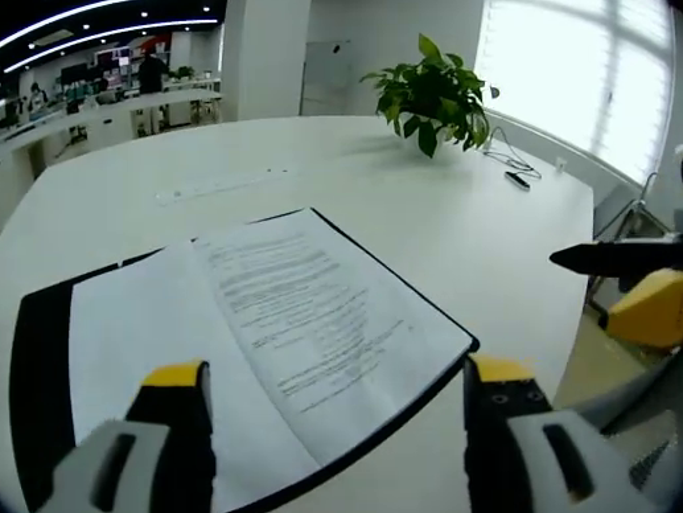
(1) What's the camera depth reading for pixel x=494, y=161? Use m. Format: JSON
Solution: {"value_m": 0.96}
(2) I'm trying to tell which is farther from the camera, pixel x=540, y=126 or pixel x=394, y=410. Format: JSON
Solution: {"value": "pixel x=540, y=126"}
(3) Camera-to-pixel x=336, y=77 range? Use m. Format: JSON
Solution: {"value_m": 2.81}
(4) Quick one: depth of pixel x=433, y=236? Use m. Format: JSON
Solution: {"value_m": 0.42}
(5) So how far is pixel x=272, y=28 from pixel x=394, y=410? Use m. Format: JSON
Solution: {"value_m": 3.01}
